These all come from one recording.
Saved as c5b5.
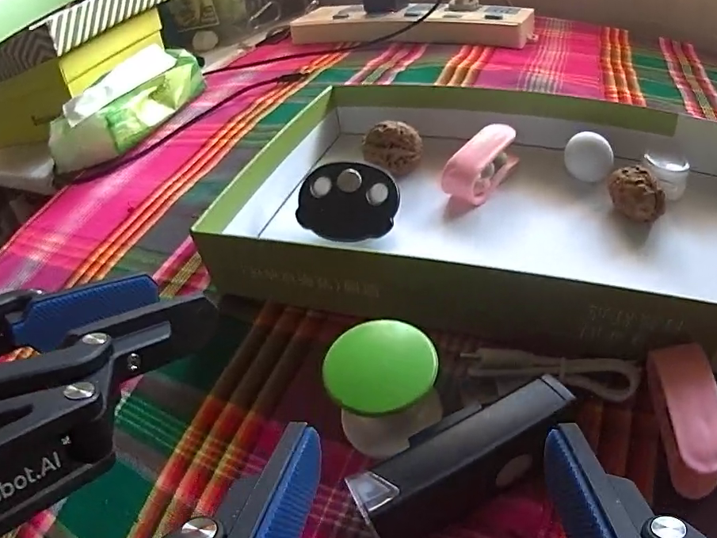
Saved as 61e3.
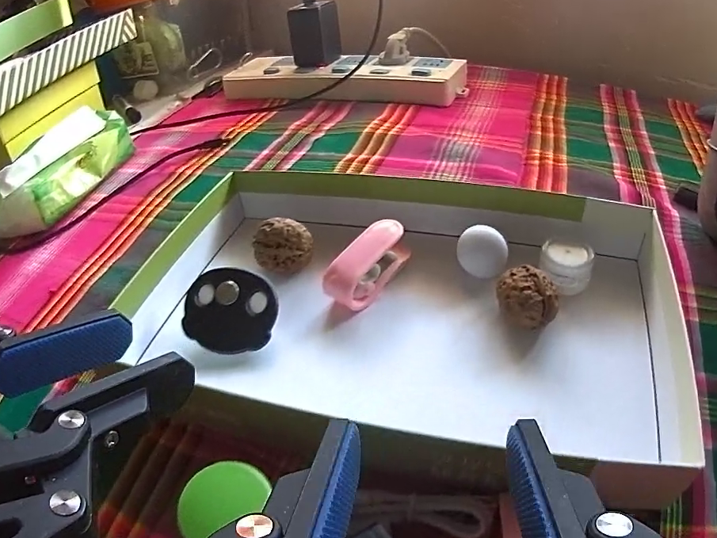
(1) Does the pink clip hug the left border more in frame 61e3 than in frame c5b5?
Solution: yes
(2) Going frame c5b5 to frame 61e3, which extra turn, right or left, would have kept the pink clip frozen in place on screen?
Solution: left
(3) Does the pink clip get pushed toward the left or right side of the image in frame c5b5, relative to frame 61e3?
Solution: right
